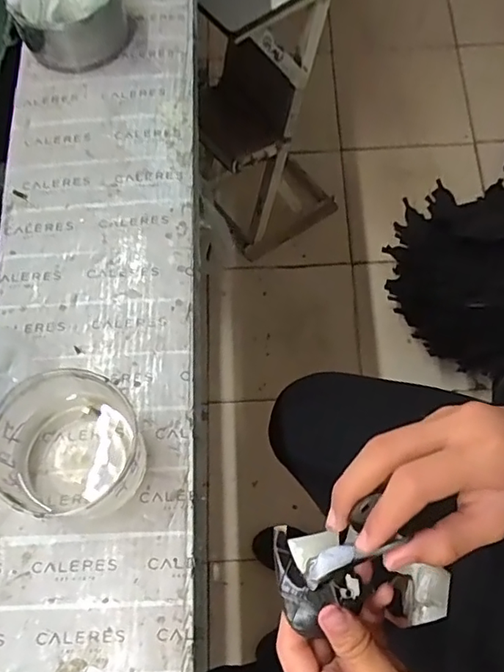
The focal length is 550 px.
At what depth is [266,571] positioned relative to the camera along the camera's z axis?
1.21m

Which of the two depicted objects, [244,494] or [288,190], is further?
[288,190]

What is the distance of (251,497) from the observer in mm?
1281

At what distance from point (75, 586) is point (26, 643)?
2.18 inches

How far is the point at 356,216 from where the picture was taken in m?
1.68

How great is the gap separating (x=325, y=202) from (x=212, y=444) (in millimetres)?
817

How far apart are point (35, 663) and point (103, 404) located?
216 mm

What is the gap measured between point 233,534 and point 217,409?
1.066ft

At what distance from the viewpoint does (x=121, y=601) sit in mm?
415

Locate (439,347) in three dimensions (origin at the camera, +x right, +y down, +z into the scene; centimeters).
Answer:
(46.8, 3.6, 134.5)

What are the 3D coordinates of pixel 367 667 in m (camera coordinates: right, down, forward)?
(0.062, 0.177, 0.259)

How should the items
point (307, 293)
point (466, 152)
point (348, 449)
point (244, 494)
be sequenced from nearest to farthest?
point (348, 449) < point (244, 494) < point (307, 293) < point (466, 152)

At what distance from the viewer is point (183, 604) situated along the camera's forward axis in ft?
1.35

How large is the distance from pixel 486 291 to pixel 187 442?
105.4cm

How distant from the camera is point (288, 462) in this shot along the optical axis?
2.290ft

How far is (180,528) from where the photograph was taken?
1.450 ft

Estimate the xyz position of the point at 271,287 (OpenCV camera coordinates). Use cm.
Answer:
(6.2, -11.9, 160.3)

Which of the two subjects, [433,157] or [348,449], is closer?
[348,449]

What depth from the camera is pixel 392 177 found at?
1.69 m

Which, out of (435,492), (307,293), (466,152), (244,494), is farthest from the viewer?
(466,152)

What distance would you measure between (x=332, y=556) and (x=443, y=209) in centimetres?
142.2

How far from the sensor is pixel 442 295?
135.6 cm

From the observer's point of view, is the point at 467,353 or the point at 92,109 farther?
the point at 467,353
